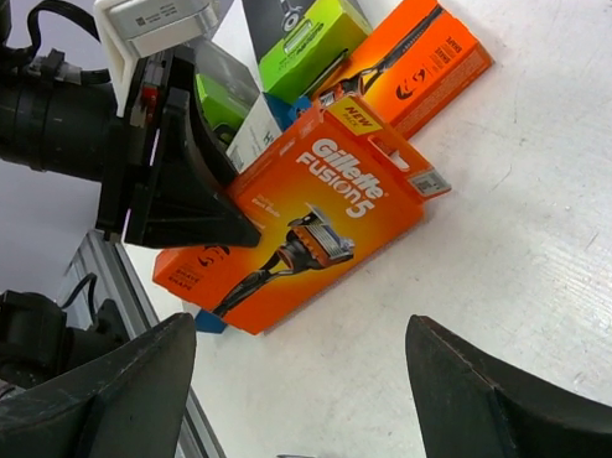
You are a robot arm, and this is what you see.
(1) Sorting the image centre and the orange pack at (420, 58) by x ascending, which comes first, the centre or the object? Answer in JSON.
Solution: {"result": "the centre"}
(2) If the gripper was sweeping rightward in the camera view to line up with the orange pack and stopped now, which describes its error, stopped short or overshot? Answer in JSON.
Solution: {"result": "stopped short"}
